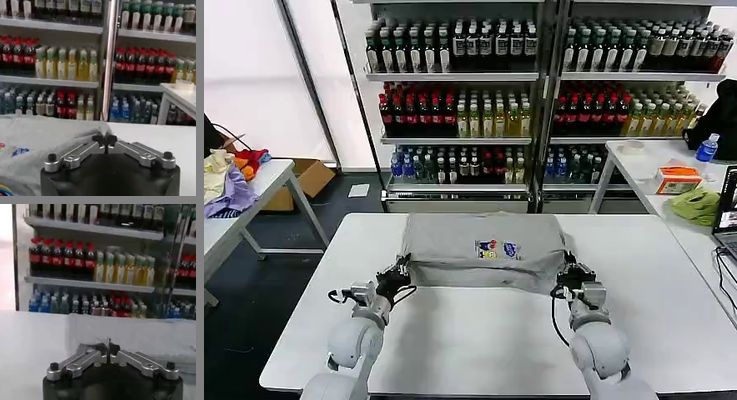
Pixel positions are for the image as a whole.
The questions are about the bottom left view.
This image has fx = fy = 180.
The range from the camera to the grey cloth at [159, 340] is 15.3 inches.
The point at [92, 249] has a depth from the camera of 45.8 inches.
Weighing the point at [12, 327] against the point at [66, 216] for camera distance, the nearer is the point at [12, 327].
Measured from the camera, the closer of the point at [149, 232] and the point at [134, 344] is the point at [134, 344].
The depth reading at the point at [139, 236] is 45.0 inches.
